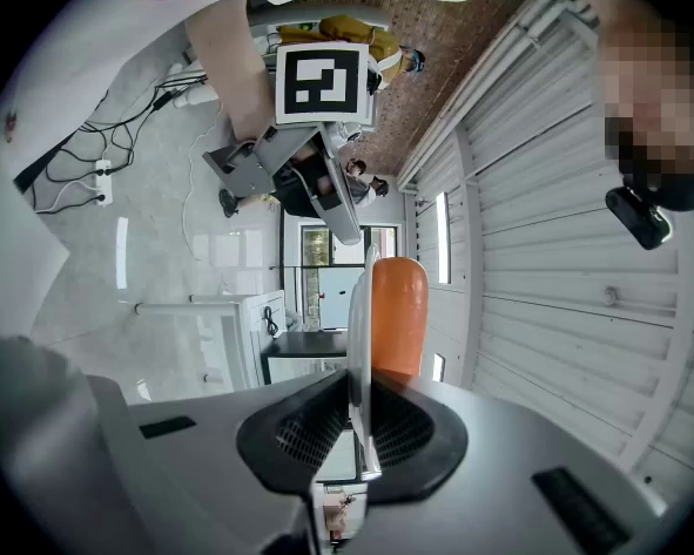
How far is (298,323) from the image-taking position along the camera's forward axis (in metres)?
2.574

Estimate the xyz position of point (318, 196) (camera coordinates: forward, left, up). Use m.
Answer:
(0.170, 0.029, 0.082)

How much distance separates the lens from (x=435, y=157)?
2.601 meters

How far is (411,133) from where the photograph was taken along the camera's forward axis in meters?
2.290

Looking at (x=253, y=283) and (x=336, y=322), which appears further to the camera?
(x=336, y=322)

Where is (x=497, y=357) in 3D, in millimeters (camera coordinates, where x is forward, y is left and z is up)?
(1479, -1659, -885)

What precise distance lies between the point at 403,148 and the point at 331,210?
11.610 ft

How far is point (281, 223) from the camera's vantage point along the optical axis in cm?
348.9

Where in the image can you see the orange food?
[401, 316]

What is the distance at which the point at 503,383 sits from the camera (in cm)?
132.5

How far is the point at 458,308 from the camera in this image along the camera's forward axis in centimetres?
224.7

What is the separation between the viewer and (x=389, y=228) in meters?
3.944

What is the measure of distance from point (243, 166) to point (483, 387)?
271.7cm

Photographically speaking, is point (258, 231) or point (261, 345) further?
point (258, 231)

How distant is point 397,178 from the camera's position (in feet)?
12.005

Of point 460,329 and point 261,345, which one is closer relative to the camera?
point 261,345

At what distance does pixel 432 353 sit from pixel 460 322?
1.078 meters

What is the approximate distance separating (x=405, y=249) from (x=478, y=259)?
6.696ft
